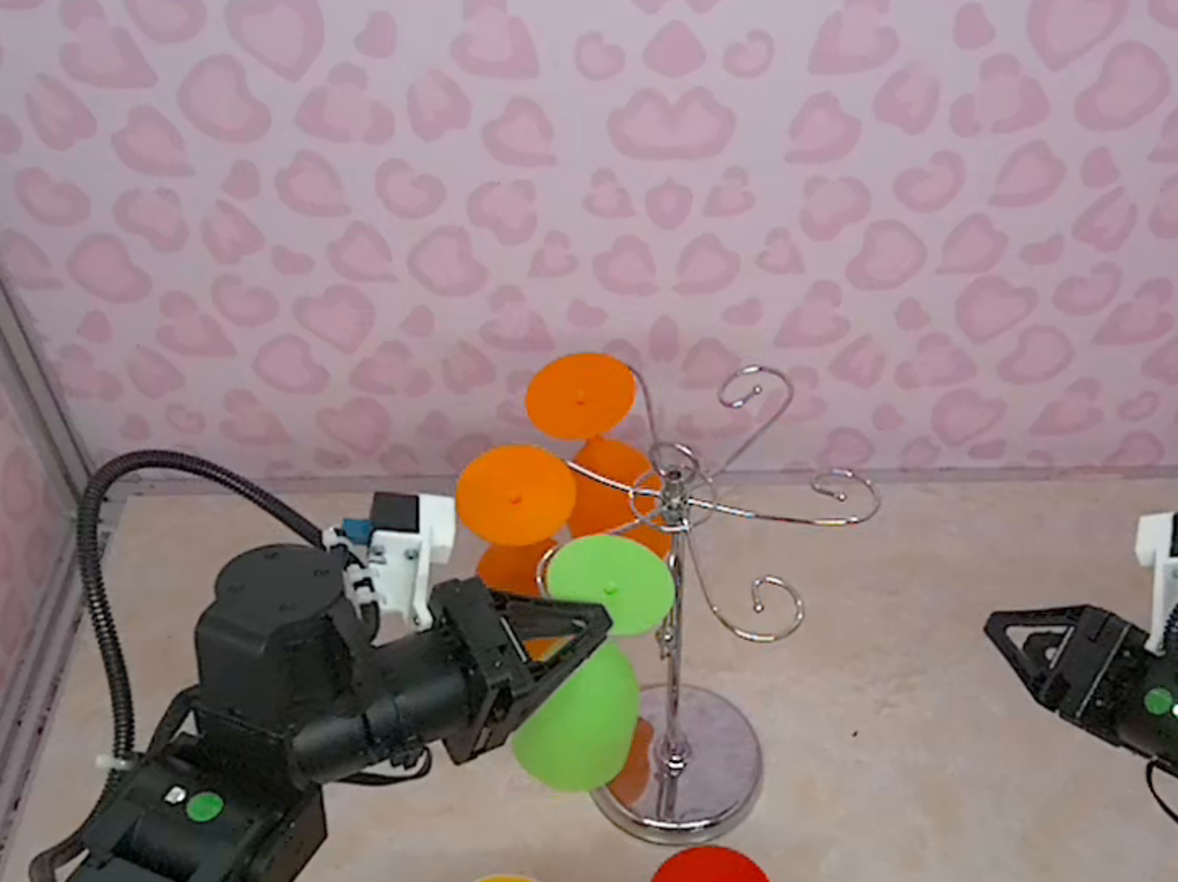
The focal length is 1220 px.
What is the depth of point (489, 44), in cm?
93.1
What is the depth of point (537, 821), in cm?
99.2
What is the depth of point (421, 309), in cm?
110.9
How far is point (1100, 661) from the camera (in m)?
0.688
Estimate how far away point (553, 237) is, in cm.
105.7
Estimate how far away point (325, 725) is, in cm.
58.7
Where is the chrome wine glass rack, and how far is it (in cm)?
(692, 769), 104.2 cm
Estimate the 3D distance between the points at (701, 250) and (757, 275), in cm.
5.9
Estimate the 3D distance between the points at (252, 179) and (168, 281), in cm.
13.9
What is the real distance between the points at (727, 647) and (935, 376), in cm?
34.2
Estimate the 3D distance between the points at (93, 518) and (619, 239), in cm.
59.1
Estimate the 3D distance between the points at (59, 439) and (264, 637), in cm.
79.4
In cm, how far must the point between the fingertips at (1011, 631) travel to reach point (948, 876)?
25.7
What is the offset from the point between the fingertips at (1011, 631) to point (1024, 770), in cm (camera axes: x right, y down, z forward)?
8.8, 12.6, 22.9
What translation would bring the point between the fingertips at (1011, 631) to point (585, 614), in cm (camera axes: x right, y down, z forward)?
-27.6, -1.3, -11.8
